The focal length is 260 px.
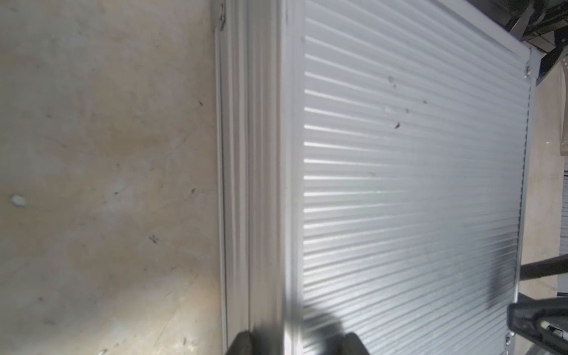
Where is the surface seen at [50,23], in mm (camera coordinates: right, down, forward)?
(-83, -51, 93)

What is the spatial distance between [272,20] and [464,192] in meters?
0.120

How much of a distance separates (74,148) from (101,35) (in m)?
0.042

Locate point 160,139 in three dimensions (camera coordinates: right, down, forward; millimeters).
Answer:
(-54, -15, 114)

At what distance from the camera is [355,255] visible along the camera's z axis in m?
0.090

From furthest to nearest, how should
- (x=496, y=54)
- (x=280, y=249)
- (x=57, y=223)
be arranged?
(x=496, y=54), (x=57, y=223), (x=280, y=249)

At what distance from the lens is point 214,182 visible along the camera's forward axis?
126mm

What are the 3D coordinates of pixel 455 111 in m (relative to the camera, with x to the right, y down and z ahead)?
(0.080, -0.029, 0.121)

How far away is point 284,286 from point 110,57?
0.105m

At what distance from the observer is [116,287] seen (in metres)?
0.104

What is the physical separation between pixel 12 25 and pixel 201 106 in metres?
0.065

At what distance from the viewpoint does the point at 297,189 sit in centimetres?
7.6

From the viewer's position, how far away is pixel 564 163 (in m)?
0.481

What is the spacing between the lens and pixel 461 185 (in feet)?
0.416

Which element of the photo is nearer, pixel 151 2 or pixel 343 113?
pixel 343 113

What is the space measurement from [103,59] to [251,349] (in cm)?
11.6

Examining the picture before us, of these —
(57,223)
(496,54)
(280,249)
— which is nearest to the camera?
(280,249)

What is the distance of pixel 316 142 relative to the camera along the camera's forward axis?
8.0 cm

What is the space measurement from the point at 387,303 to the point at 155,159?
0.111 meters

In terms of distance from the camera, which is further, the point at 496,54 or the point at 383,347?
the point at 496,54

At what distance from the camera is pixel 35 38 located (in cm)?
9.2

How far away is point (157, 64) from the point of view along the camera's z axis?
0.368ft

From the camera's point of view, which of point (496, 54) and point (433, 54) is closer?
point (433, 54)
